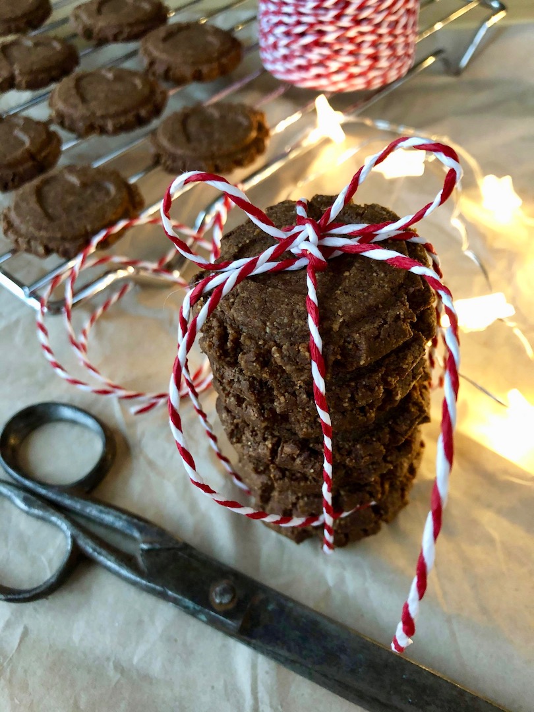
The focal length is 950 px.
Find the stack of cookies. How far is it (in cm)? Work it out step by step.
Position in the image: (354, 381)
Endpoints: (314, 198), (337, 543)
Size in the image = √((337 - 314)² + (543 - 198)²) = 346 px
Actual size ≈ 9.5 cm
Depth = focal length × actual size / size in the image = 950 × 9.5 / 346 = 26.1 cm
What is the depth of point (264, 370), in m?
0.253
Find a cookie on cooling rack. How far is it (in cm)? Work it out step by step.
Position in the image: (211, 138)
Endpoints: (152, 145), (267, 130)
Size in the image = √((267 - 152)² + (145 - 130)²) = 116 px
Actual size ≈ 5.2 cm
Depth = focal length × actual size / size in the image = 950 × 5.2 / 116 = 42.6 cm
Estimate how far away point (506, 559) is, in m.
0.317
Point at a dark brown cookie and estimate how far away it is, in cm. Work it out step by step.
Position in the image: (341, 290)
Endpoints: (228, 294), (430, 302)
Size in the image = √((430 - 228)² + (302 - 294)²) = 202 px
Actual size ≈ 5.4 cm
Depth = focal length × actual size / size in the image = 950 × 5.4 / 202 = 25.4 cm
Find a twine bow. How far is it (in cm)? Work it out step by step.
Position in the image: (314, 258)
Endpoints: (300, 202), (397, 650)
Size in the image = √((397 - 300)² + (650 - 202)²) = 458 px
Actual size ≈ 12.1 cm
Depth = focal length × actual size / size in the image = 950 × 12.1 / 458 = 25.1 cm
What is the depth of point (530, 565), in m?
0.314
